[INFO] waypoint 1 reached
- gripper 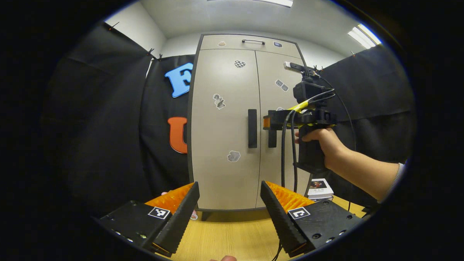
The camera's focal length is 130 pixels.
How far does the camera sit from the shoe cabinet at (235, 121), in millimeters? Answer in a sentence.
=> By my estimate, the shoe cabinet at (235, 121) is 430 mm from the camera.
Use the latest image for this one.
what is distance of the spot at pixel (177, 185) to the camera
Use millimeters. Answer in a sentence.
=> The spot at pixel (177, 185) lies at roughly 855 mm from the camera.
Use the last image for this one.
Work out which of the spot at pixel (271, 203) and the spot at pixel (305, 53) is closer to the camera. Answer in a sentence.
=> In the depth comparison of the spot at pixel (271, 203) and the spot at pixel (305, 53), the closer one is the spot at pixel (271, 203).
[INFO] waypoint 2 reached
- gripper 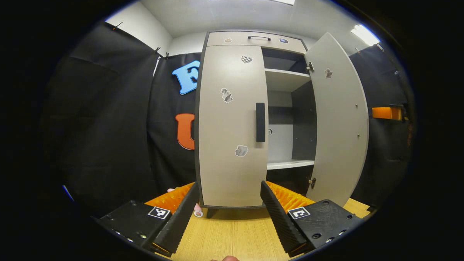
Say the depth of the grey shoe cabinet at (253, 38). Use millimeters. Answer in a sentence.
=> In camera coordinates, the grey shoe cabinet at (253, 38) has a depth of 429 mm.
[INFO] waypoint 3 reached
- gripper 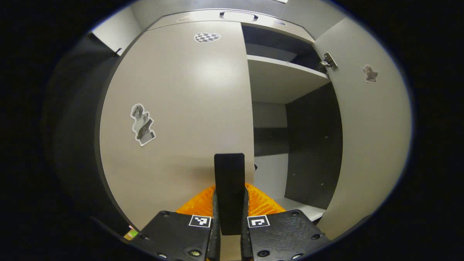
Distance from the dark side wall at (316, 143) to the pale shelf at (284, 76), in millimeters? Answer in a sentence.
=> The Euclidean distance from the pale shelf at (284, 76) to the dark side wall at (316, 143) measures 247 mm.
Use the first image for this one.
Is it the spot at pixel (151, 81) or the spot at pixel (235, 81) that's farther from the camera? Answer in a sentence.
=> Of the two, the spot at pixel (151, 81) and the spot at pixel (235, 81), the farther is the spot at pixel (151, 81).
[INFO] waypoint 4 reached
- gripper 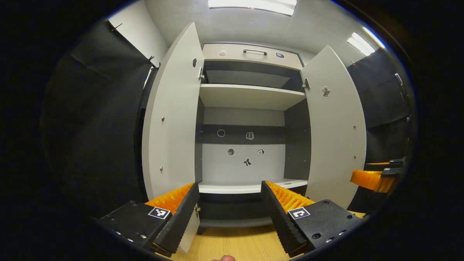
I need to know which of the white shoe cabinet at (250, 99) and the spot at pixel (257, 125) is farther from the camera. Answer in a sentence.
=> Of the white shoe cabinet at (250, 99) and the spot at pixel (257, 125), the camera is farther from the spot at pixel (257, 125).
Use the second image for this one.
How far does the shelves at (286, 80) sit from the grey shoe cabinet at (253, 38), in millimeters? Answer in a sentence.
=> The distance from the grey shoe cabinet at (253, 38) to the shelves at (286, 80) is 285 mm.
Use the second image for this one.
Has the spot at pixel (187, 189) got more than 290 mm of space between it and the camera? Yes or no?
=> No
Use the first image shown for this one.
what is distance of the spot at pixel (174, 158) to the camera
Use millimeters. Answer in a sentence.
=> The camera sees the spot at pixel (174, 158) at a depth of 844 mm.
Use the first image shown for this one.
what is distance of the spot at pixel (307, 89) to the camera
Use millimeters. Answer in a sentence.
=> Seen from the camera, the spot at pixel (307, 89) lies at a depth of 208 mm.
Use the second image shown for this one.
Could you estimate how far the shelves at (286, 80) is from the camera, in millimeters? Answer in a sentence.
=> The camera is separated from the shelves at (286, 80) by 514 mm.
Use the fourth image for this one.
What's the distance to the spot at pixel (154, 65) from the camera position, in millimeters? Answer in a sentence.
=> The depth of the spot at pixel (154, 65) is 829 mm.
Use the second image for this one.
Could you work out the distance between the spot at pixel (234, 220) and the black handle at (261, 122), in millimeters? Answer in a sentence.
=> Between the spot at pixel (234, 220) and the black handle at (261, 122), the distance is 567 mm.
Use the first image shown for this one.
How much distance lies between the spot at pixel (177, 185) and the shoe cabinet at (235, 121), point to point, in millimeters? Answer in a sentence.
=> Taking depth into account, the spot at pixel (177, 185) and the shoe cabinet at (235, 121) are 836 mm apart.
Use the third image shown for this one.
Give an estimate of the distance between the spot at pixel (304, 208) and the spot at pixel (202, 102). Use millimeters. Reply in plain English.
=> Straight-line distance, the spot at pixel (304, 208) to the spot at pixel (202, 102): 475 mm.
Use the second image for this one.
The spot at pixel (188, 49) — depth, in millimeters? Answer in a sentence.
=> The camera's distance to the spot at pixel (188, 49) comes out to 1196 mm.
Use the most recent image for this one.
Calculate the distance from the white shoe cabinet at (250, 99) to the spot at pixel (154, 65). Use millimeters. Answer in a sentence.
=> The straight-line distance between the white shoe cabinet at (250, 99) and the spot at pixel (154, 65) is 1002 mm.
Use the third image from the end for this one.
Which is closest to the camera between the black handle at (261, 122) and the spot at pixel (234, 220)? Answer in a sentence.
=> Of the spot at pixel (234, 220) and the black handle at (261, 122), the one nearer the lens is the black handle at (261, 122).
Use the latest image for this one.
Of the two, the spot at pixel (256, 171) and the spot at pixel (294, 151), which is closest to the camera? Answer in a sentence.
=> Between the spot at pixel (256, 171) and the spot at pixel (294, 151), the lens is nearest to the spot at pixel (294, 151).
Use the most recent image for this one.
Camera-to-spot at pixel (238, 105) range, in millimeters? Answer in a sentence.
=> The spot at pixel (238, 105) appears at a camera distance of 659 mm.
